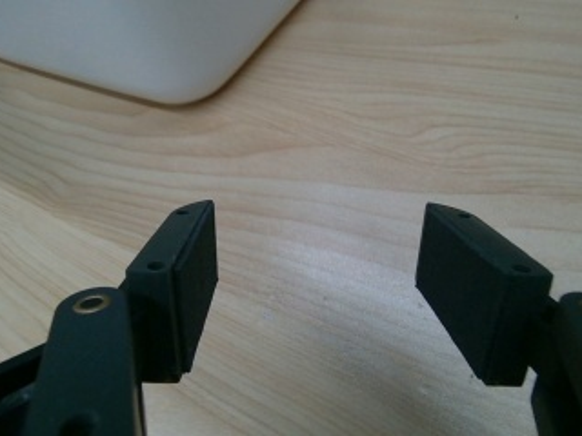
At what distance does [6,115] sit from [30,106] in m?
0.016

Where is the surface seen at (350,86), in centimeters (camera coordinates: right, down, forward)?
(3.1, -6.9, 20.8)

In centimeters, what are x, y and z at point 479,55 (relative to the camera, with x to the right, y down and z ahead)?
(9.7, -8.4, 20.4)

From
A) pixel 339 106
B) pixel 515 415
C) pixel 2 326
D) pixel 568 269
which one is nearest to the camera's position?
pixel 515 415

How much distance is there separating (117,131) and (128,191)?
4.9cm

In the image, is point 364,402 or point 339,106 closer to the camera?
point 364,402

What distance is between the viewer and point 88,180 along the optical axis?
204mm

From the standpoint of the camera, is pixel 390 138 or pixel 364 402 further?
pixel 390 138

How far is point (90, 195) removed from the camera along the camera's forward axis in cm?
19.9

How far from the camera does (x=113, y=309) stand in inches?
2.58

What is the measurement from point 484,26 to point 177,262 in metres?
0.222

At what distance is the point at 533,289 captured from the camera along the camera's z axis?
71 millimetres

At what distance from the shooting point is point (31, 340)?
0.158 meters

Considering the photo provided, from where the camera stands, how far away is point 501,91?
187 millimetres

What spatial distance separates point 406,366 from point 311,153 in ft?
0.333

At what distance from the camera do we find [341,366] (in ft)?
0.434

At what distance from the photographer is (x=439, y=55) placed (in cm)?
20.9
